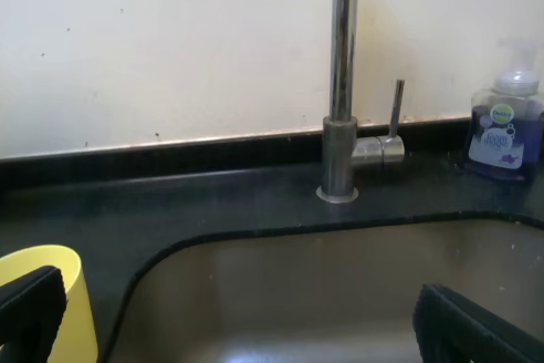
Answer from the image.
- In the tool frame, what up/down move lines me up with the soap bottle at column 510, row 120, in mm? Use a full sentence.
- The gripper's vertical error to the soap bottle at column 510, row 120, expressed in its own frame, is 70mm down.
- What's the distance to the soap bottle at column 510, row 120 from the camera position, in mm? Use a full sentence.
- The z-distance from the camera to the soap bottle at column 510, row 120 is 408mm.
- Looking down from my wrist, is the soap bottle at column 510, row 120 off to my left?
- no
